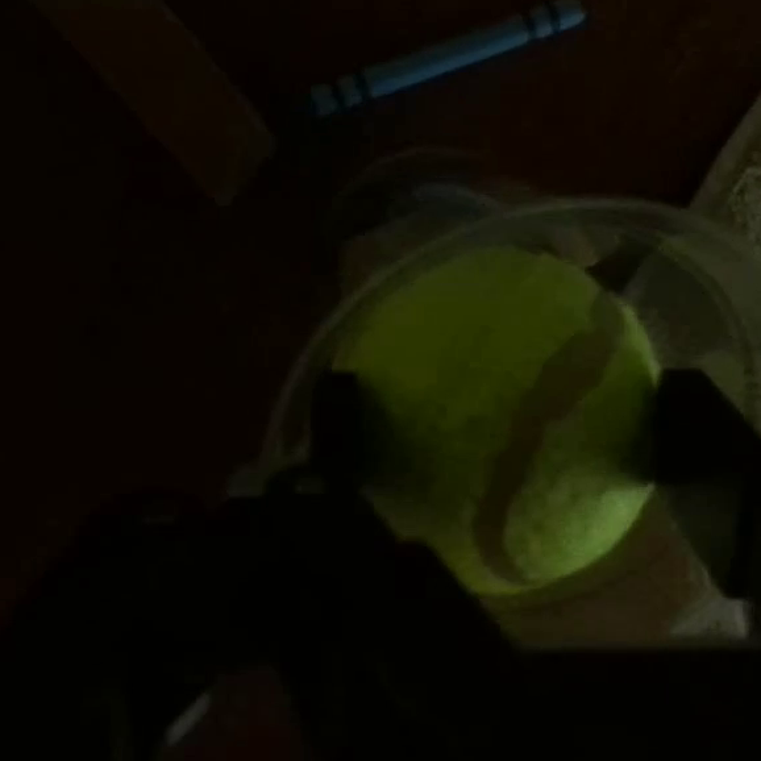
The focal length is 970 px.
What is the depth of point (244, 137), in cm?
23.0
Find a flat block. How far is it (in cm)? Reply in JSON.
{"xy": [153, 75], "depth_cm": 22.0}
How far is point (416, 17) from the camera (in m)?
0.25
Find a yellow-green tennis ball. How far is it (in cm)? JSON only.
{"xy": [504, 346], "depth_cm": 15.9}
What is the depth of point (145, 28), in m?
0.22
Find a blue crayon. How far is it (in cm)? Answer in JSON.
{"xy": [446, 57], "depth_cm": 24.6}
